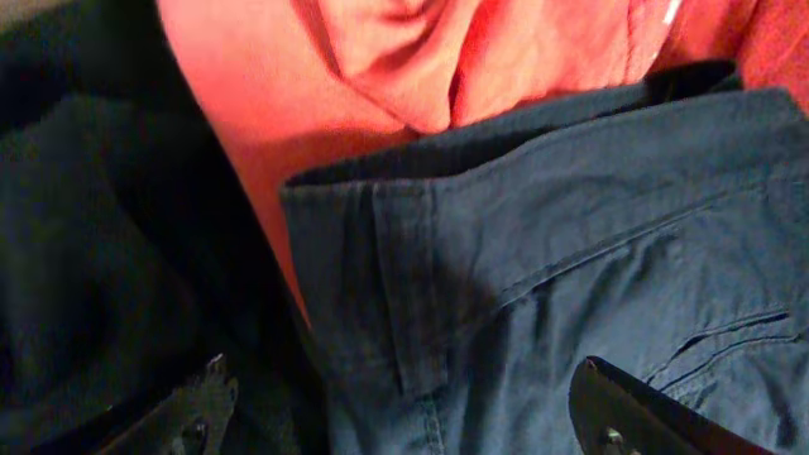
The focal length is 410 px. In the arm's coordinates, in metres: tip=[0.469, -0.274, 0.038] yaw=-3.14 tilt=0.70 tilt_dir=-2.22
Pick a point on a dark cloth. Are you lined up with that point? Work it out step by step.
Dark cloth: pixel (142, 288)
Where the gripper would land if it went straight down: (394, 373)
Offset right in the picture ≈ -0.054 m
Offset up in the picture ≈ 0.019 m
Picture right, in the arm's axes = (cos(yaw), sin(yaw)) = (cos(-3.14), sin(-3.14)) = (-1.000, -0.002)
Picture up, in the arm's axes = (-sin(yaw), cos(yaw)) = (0.002, -1.000)
Move = offset right · picture right + offset up · picture up = -0.054 · (-1.000, -0.002) + 0.019 · (0.002, -1.000) = (0.054, -0.019) m
Goal = tip + move = (0.469, -0.274) + (0.054, -0.019) = (0.523, -0.293) m
Distance to move = √(0.054² + (-0.019)²) = 0.057 m
Lined up (within 0.02 m)? 0.057 ≥ 0.02, so no
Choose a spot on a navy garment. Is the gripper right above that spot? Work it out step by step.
Navy garment: pixel (583, 228)
Where the gripper would land if it went straight down: (394, 373)
Offset right in the picture ≈ 0.058 m
Offset up in the picture ≈ 0.037 m
Picture right, in the arm's axes = (cos(yaw), sin(yaw)) = (cos(-3.14), sin(-3.14)) = (-1.000, -0.002)
Picture up, in the arm's axes = (-sin(yaw), cos(yaw)) = (0.002, -1.000)
Move = offset right · picture right + offset up · picture up = 0.058 · (-1.000, -0.002) + 0.037 · (0.002, -1.000) = (-0.058, -0.037) m
Goal = tip + move = (0.469, -0.274) + (-0.058, -0.037) = (0.411, -0.311) m
Distance to move = √((-0.058)² + (-0.037)²) = 0.069 m
Lined up (within 0.02 m)? 0.069 ≥ 0.02, so no
